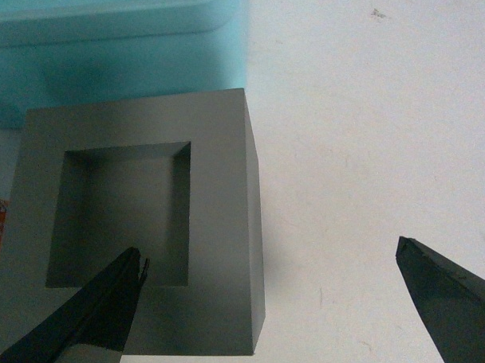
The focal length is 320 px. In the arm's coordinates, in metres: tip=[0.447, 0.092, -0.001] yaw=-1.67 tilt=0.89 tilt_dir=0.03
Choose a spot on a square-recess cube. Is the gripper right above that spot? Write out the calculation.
Square-recess cube: at (214, 184)
Where the gripper would land: (256, 251)
Offset right in the picture ≈ -0.014 m
Offset up in the picture ≈ 0.023 m
Picture right, in the arm's axes = (cos(yaw), sin(yaw)) = (cos(-1.67), sin(-1.67)) = (-0.099, -0.995)
Picture up, in the arm's axes = (-sin(yaw), cos(yaw)) = (0.995, -0.099)
Move = offset right × picture right + offset up × picture up = -0.014 × (-0.099, -0.995) + 0.023 × (0.995, -0.099) = (0.024, 0.012) m
Goal = tip + move = (0.447, 0.092) + (0.024, 0.012) = (0.471, 0.104) m
Distance to move = √(0.024² + 0.012²) = 0.027 m
Lined up (within 0.02 m)? 0.027 ≥ 0.02, so no
